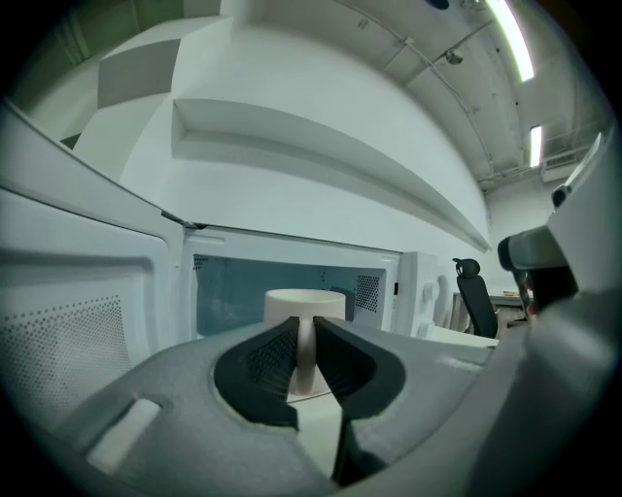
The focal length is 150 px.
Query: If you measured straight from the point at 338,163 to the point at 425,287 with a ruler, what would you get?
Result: Around 25.9 inches
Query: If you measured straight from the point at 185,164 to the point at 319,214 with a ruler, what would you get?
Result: Around 22.2 inches
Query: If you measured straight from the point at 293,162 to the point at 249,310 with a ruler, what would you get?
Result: Around 22.8 inches
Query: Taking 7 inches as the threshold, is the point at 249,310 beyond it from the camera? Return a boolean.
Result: True
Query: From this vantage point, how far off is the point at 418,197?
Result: Around 35.7 inches
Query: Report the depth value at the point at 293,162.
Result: Around 22.5 inches
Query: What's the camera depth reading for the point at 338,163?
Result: Around 26.2 inches
